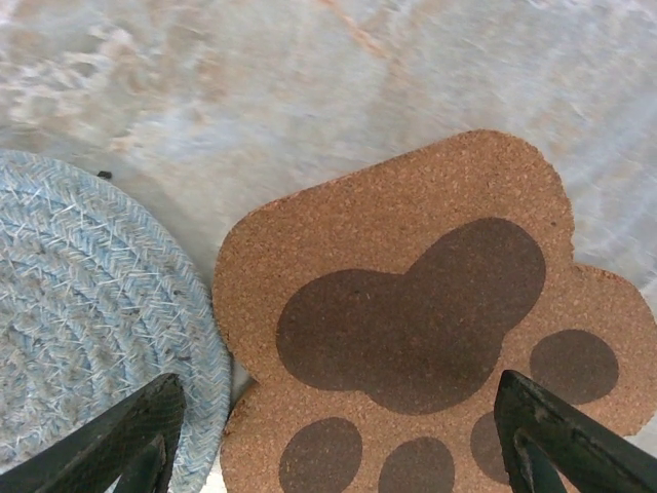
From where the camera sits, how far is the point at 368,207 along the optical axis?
0.094 meters

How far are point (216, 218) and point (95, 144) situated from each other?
3.2 cm

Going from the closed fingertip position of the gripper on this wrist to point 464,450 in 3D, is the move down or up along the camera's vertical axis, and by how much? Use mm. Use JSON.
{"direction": "down", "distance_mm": 18}

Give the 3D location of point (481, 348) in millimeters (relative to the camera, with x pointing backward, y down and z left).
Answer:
(-100, 25, -37)

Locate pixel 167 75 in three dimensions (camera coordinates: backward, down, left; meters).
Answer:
(-0.093, -0.040, 0.038)

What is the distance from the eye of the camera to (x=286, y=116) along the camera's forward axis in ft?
0.315

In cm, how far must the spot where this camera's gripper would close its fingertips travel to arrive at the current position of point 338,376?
0.5

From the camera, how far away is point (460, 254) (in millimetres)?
96

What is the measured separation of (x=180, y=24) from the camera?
0.091 metres

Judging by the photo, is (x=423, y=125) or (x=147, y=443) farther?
(x=423, y=125)

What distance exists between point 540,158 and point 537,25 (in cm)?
3.3

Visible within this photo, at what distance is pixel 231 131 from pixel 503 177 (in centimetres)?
6.6

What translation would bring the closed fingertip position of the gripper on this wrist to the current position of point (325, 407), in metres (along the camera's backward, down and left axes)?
(-0.005, 0.005, 0.004)

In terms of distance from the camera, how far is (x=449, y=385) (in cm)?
10.1

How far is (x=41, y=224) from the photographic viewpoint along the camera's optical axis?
3.71 inches

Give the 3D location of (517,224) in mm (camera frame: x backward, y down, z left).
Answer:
(-96, -5, -45)

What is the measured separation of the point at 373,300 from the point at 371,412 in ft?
0.095

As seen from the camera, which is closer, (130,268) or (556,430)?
(556,430)

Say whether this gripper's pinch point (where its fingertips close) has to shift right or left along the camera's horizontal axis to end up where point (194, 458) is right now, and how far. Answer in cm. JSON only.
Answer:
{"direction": "left", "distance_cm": 3.6}

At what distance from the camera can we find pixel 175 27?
0.300ft

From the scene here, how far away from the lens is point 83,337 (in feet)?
0.322

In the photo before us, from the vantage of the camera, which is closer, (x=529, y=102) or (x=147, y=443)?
(x=147, y=443)

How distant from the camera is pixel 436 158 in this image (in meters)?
0.095

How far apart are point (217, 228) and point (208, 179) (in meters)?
0.012

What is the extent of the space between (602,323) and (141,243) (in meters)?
0.118
